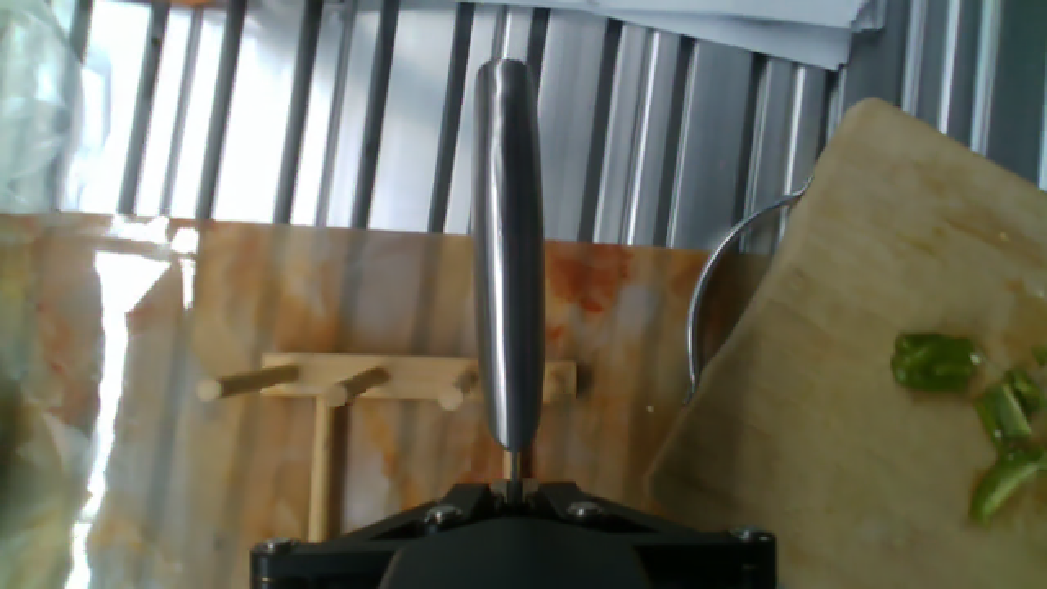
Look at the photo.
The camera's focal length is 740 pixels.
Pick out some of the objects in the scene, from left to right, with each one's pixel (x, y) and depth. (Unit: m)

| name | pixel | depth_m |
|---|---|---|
| clear plastic bag | [40, 72] | 0.370 |
| wooden cutting board | [110, 328] | 0.383 |
| wooden peg rack | [332, 382] | 0.374 |
| wooden cutting board | [800, 429] | 0.370 |
| white paper sheet | [817, 46] | 0.395 |
| green pepper piece | [921, 362] | 0.357 |
| green pepper piece | [1003, 419] | 0.364 |
| green pepper piece | [1015, 468] | 0.366 |

